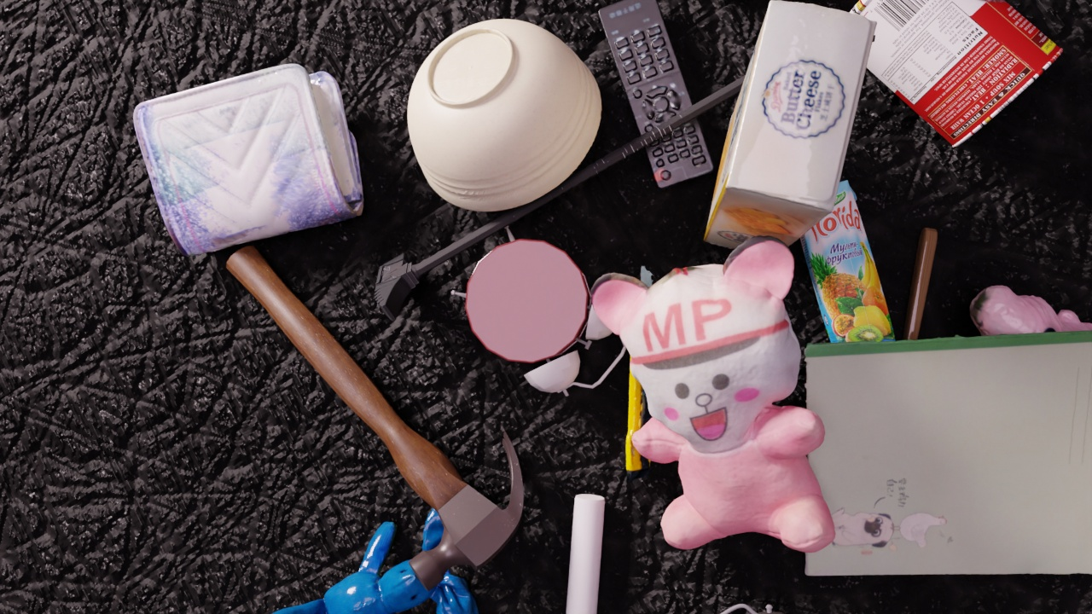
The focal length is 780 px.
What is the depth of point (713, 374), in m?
0.490
